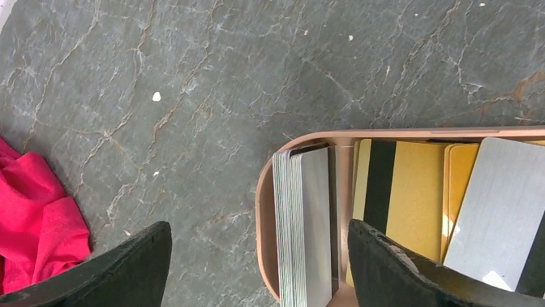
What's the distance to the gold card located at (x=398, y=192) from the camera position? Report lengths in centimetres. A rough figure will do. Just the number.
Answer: 18
